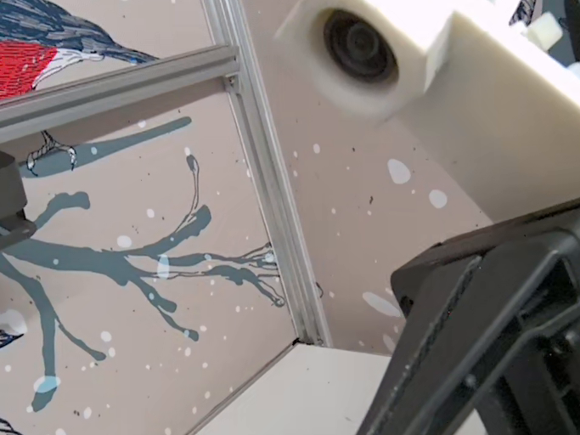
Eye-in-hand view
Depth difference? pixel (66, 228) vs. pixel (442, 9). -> 56.4 centimeters
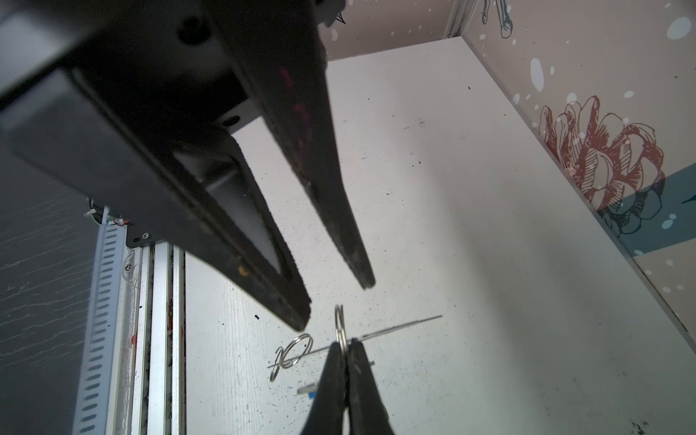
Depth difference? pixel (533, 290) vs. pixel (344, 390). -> 31.4 centimeters
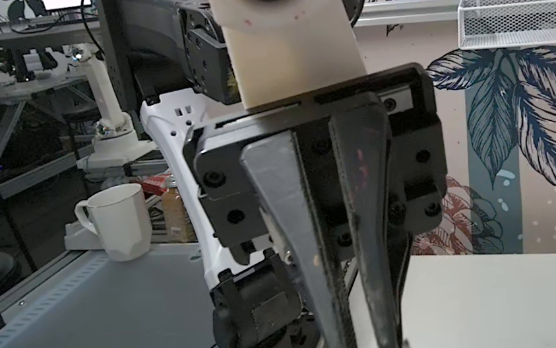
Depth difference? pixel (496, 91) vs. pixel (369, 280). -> 49.9 centimeters
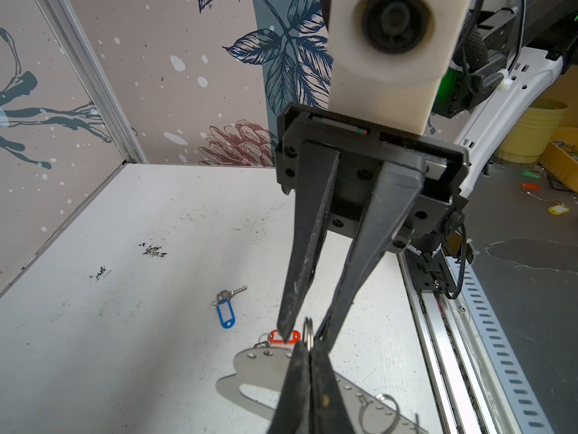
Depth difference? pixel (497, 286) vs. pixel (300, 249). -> 31.1 centimeters
